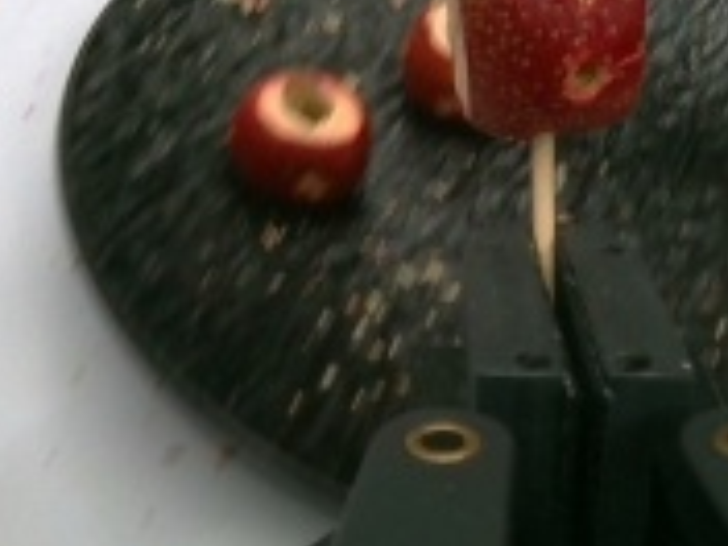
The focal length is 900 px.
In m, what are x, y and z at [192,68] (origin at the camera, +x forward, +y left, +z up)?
(0.209, 0.039, 0.047)

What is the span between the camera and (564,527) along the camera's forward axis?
3.18 inches

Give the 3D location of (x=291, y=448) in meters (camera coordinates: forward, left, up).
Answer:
(0.146, 0.011, -0.028)

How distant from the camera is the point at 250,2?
0.226 m

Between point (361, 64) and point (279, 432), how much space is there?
0.110 m

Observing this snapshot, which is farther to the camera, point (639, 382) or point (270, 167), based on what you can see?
point (270, 167)

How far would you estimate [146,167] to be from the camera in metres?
0.186

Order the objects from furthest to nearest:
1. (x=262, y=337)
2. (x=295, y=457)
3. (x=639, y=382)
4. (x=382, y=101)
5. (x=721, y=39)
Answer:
(x=721, y=39) → (x=382, y=101) → (x=262, y=337) → (x=295, y=457) → (x=639, y=382)

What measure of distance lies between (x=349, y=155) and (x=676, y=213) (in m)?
0.080

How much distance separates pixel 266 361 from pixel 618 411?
9.5 centimetres

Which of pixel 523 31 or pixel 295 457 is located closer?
pixel 523 31

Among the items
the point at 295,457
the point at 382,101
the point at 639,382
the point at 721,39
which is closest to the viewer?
the point at 639,382

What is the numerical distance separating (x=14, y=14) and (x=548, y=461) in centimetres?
21.0

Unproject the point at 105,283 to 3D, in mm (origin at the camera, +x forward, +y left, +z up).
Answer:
(162, 45, -2)

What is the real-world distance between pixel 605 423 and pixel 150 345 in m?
0.099

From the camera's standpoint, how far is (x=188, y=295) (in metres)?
0.167

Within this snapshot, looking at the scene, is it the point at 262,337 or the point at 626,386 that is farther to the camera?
the point at 262,337

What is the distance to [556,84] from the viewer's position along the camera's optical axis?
81mm

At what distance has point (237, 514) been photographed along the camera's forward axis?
0.163 m

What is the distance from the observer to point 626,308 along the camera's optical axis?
8.3 centimetres

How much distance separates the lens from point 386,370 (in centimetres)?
16.7

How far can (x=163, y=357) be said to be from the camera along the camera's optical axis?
15.4cm

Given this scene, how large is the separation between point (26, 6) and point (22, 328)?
102mm
